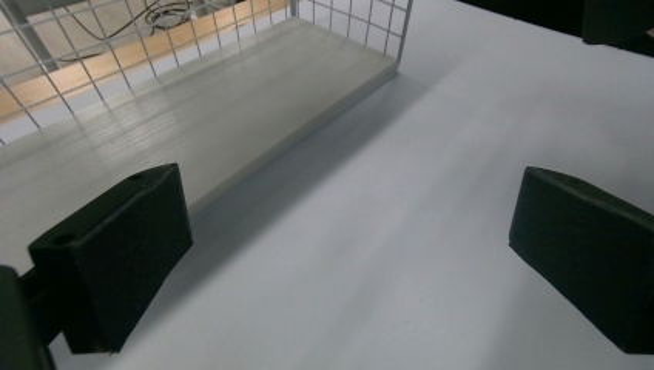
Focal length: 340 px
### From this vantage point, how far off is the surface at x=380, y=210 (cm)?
24.1

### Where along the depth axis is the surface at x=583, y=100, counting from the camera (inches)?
13.2

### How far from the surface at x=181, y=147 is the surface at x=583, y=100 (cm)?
38.5

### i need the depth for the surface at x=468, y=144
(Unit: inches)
11.4

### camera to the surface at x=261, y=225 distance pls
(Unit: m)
0.230

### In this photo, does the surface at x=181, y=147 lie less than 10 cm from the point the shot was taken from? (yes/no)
no

